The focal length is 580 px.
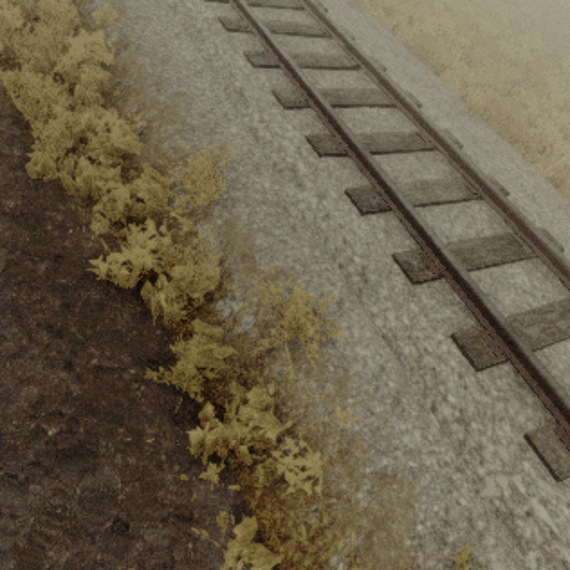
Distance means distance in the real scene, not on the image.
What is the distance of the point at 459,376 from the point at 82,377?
10.6 ft

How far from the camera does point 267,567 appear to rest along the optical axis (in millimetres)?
4433

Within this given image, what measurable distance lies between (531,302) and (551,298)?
1.05 ft

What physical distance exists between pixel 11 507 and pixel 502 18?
14.9 meters

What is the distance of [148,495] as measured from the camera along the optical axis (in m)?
4.63

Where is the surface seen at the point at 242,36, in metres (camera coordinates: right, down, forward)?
(-0.65, -3.80, 8.28)

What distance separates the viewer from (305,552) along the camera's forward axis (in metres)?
4.60

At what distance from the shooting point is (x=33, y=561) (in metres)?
4.16

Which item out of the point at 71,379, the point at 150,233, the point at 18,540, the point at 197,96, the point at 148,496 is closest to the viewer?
the point at 18,540

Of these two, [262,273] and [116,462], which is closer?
[116,462]

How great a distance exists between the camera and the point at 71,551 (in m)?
4.27

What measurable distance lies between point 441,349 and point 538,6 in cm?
1440

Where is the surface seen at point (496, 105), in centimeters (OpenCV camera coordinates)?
(379, -323, 998)

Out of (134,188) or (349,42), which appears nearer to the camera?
(134,188)

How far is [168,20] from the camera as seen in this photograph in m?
8.21

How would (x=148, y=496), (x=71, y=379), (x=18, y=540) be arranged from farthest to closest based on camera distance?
1. (x=71, y=379)
2. (x=148, y=496)
3. (x=18, y=540)

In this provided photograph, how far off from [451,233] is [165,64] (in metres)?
4.35

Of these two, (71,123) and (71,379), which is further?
(71,123)

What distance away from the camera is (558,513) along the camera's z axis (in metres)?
4.82

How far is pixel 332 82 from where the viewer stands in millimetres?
8222

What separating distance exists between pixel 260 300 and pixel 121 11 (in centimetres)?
542

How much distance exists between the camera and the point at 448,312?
19.1 ft

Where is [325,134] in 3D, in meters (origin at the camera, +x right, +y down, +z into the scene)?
(0.51, -1.93, 7.12)
